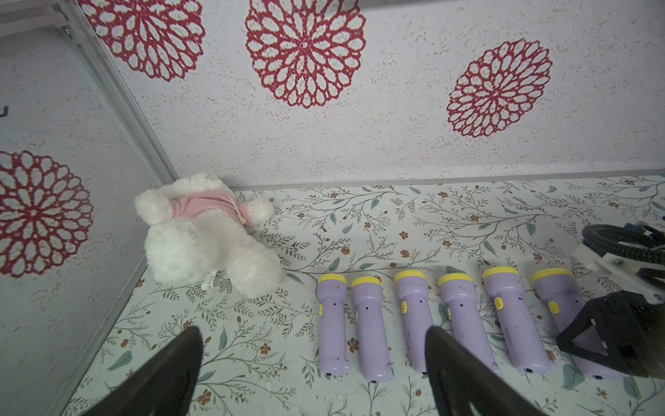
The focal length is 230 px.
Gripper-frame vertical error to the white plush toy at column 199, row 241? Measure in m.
0.073 metres down
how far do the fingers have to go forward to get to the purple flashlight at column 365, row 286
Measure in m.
0.191 metres
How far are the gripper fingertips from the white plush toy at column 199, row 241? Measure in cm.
23.0 centimetres
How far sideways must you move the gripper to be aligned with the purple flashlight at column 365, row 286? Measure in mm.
71 millimetres right
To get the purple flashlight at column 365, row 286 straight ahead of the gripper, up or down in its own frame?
down
